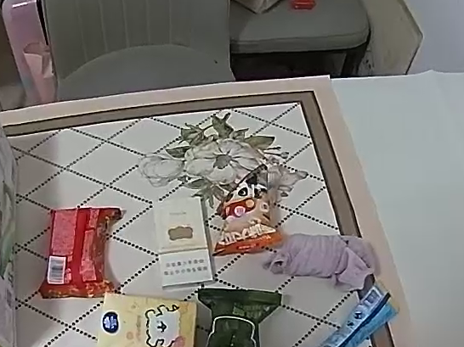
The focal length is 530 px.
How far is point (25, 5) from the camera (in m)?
1.13
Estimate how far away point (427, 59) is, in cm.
106.3
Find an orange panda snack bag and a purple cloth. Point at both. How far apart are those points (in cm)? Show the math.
Orange panda snack bag: pixel (246, 211), depth ≈ 57.2 cm
Purple cloth: pixel (346, 260), depth ≈ 56.0 cm
Gap in the image plane ≈ 12.0 cm
Depth gap = 57.2 − 56.0 = 1.2 cm
Distance = √(gap in the image plane² + depth gap²) = √(12.0² + 1.2²) = 12.1 cm
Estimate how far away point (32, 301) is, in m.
0.54
